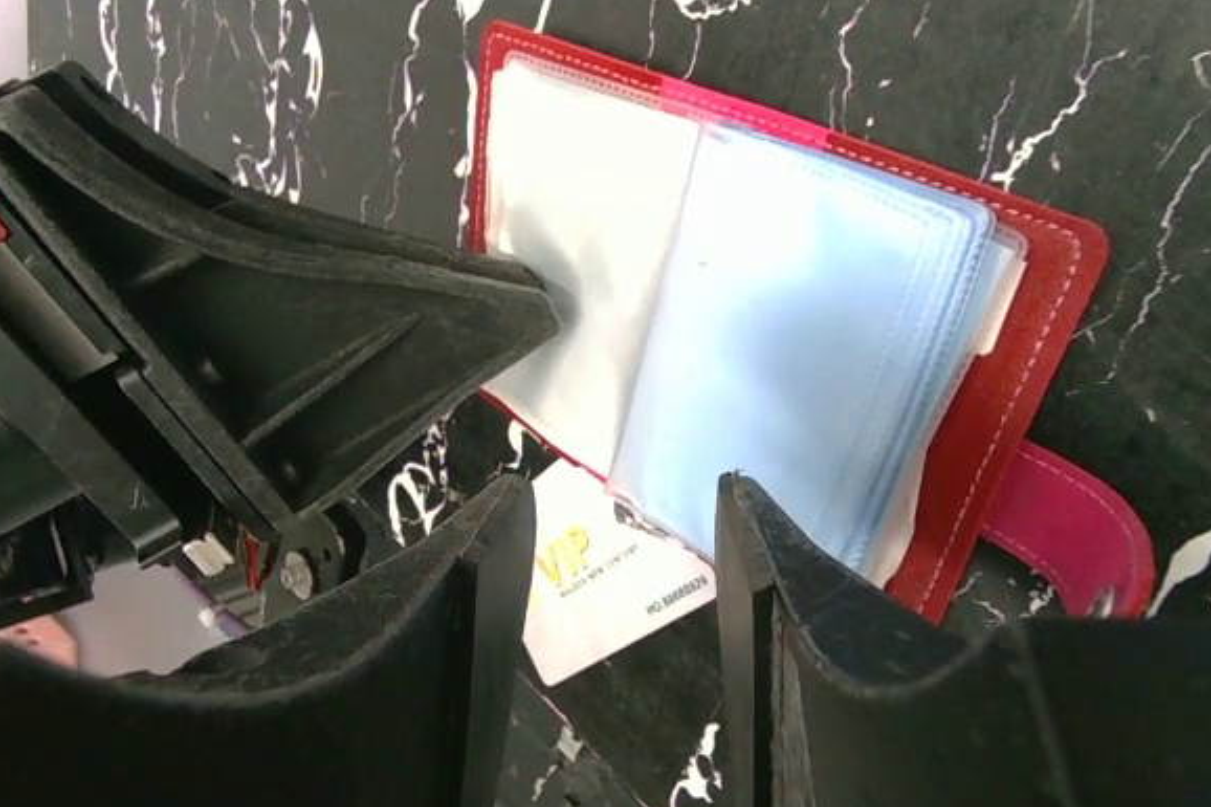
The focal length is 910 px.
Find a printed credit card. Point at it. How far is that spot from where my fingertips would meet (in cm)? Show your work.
Where the fingertips would meet: at (617, 496), depth ≈ 14.9 cm
Printed credit card: at (614, 579), depth ≈ 24.9 cm
Ahead = object depth - fingertip depth = 24.9 - 14.9 = 10.0 cm
Right of the fingertips ≈ -0.6 cm
Down from the fingertips ≈ 3.5 cm
Distance = √(ahead² + right² + down²) = √(10.0² + (-0.6)² + 3.5²) = 10.6 cm
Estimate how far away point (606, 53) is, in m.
0.219
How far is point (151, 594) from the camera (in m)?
0.504
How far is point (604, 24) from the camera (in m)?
0.218
